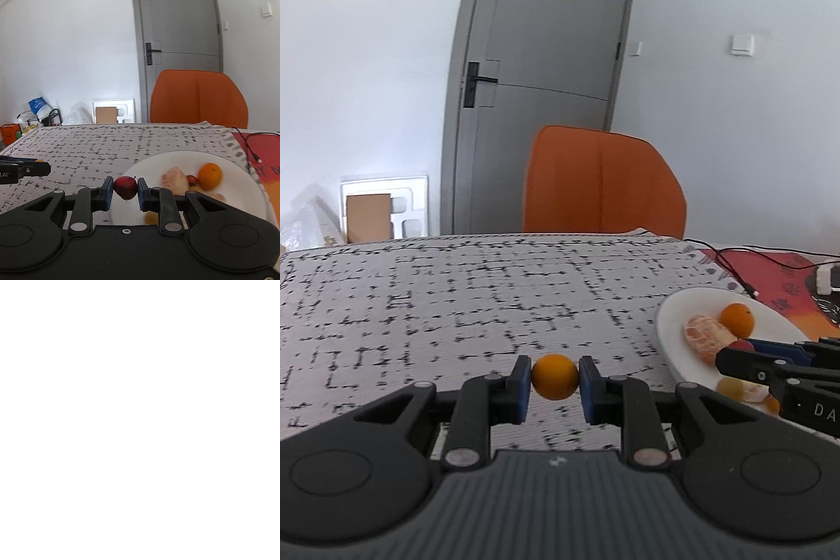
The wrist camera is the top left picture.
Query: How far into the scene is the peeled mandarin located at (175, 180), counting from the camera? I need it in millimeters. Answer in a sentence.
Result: The camera depth at the peeled mandarin located at (175, 180) is 215 millimeters.
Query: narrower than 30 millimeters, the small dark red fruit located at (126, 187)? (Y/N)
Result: Y.
